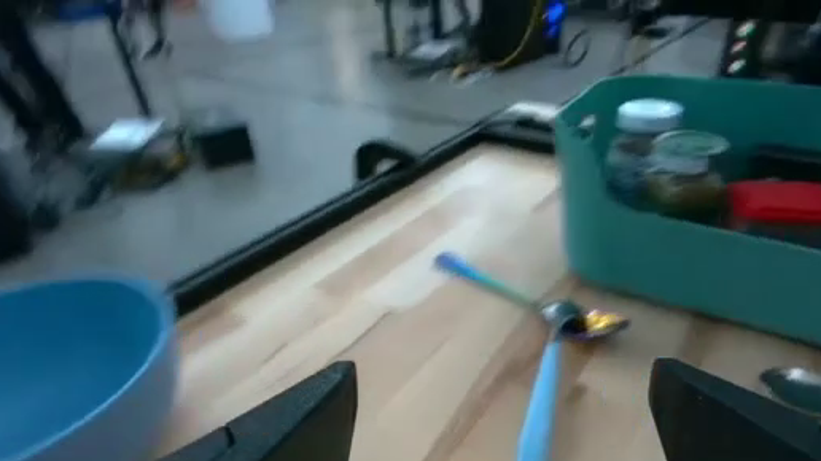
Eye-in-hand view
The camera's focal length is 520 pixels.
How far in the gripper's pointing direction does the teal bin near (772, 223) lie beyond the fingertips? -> 21.9 centimetres
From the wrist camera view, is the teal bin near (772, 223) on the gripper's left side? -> no
